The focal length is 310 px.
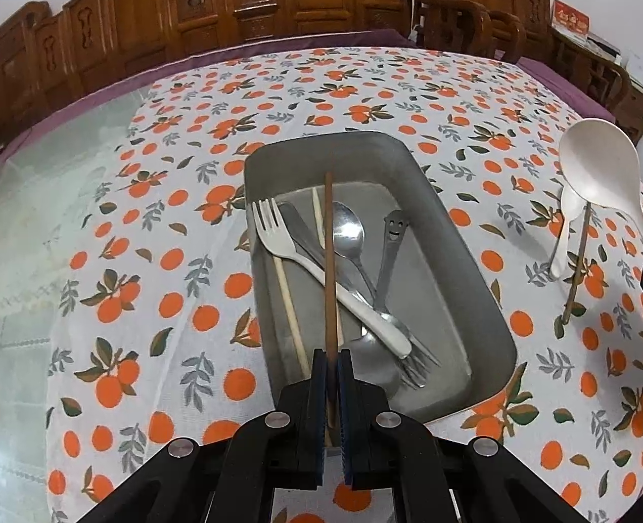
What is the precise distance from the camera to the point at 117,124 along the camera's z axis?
0.400 metres

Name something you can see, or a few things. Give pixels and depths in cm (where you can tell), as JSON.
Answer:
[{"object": "brown chopstick", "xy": [329, 260]}, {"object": "fork", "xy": [281, 246], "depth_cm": 22.3}, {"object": "metal tray", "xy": [464, 260], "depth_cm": 16.9}]

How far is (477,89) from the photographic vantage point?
427mm

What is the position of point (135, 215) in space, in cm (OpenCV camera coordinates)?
(-18.4, -4.8, 26.7)

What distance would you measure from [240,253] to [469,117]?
35.0 cm

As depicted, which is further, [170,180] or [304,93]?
[304,93]

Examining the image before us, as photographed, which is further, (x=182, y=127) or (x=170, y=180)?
(x=182, y=127)

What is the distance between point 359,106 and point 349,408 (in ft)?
1.212

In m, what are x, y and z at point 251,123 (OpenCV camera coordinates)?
(-0.085, -0.169, 0.347)

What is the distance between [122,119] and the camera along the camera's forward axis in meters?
0.407

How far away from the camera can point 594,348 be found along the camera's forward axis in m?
0.174

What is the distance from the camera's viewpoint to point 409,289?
0.210 meters

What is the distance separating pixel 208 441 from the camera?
156 millimetres

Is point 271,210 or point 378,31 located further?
point 378,31

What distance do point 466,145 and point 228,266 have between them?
28.7 centimetres

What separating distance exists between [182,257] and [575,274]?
1.120ft

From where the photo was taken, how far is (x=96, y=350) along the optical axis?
0.617 feet

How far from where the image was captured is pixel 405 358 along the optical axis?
183mm
